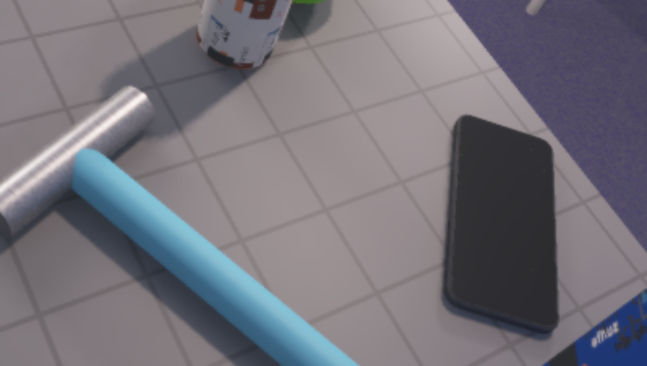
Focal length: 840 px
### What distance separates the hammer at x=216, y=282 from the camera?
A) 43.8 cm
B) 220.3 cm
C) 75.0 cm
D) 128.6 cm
A)

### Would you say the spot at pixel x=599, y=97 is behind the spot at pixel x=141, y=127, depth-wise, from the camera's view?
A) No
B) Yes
B)

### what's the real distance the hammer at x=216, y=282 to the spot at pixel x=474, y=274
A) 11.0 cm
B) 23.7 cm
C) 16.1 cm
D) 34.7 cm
C)

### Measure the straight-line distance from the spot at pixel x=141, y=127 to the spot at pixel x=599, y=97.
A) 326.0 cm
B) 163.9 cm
B)

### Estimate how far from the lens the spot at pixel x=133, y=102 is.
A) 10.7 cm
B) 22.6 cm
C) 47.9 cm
C)

